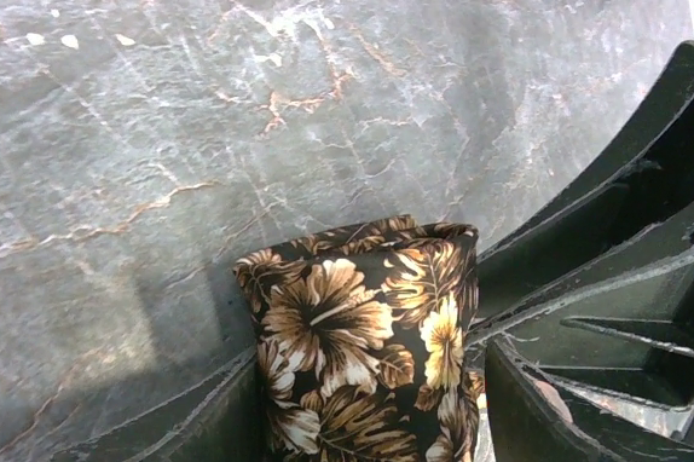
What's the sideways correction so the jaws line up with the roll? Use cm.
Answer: 0.2 centimeters to the left
